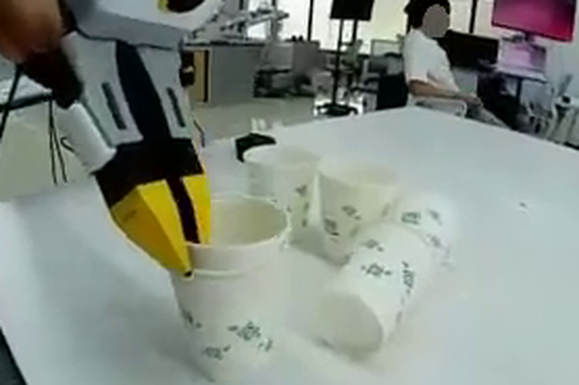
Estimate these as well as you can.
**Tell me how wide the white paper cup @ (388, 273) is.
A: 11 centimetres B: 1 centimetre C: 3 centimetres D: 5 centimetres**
D

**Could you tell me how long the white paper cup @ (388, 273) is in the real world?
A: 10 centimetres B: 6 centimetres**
A

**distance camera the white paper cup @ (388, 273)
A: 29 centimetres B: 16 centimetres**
A

